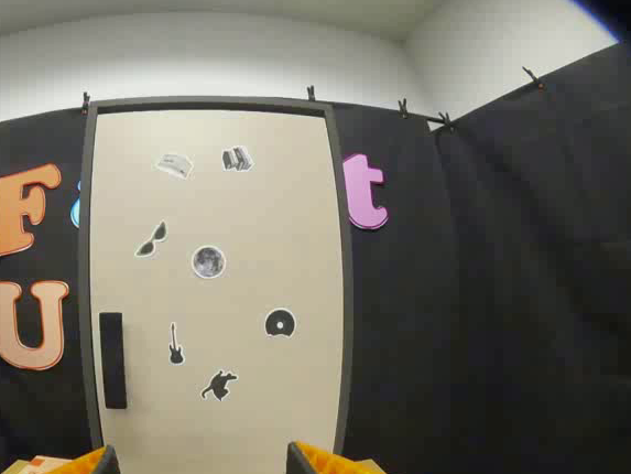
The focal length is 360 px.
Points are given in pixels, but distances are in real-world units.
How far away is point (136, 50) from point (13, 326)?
122.8 cm

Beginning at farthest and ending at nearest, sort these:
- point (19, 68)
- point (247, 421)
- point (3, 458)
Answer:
point (19, 68) → point (3, 458) → point (247, 421)

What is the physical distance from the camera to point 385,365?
3.669 ft

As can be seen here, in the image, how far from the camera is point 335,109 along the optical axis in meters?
1.27

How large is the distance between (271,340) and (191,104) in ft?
1.28

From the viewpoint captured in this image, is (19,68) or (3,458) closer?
(3,458)

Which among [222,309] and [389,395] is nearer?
[222,309]

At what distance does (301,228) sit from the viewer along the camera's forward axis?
1.575 feet

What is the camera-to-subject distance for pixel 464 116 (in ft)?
4.16

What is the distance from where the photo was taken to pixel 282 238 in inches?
18.46

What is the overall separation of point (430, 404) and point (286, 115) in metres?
1.16

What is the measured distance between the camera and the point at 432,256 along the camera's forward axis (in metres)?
1.25

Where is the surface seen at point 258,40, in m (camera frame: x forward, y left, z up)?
(1.303, 0.146, 0.957)

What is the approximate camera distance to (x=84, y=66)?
101.8 centimetres

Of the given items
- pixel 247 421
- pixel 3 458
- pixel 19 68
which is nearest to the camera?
pixel 247 421

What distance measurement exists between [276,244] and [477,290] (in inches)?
38.42

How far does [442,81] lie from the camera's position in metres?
1.40

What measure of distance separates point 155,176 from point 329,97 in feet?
3.33

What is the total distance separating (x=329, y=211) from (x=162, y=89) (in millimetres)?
956

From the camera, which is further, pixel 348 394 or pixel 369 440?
pixel 369 440

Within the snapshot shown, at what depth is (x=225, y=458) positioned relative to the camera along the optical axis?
0.39 meters

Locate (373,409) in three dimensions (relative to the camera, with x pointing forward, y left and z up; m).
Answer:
(1.076, -0.235, -0.630)

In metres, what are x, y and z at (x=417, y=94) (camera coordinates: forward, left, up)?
(1.480, -0.513, 0.740)
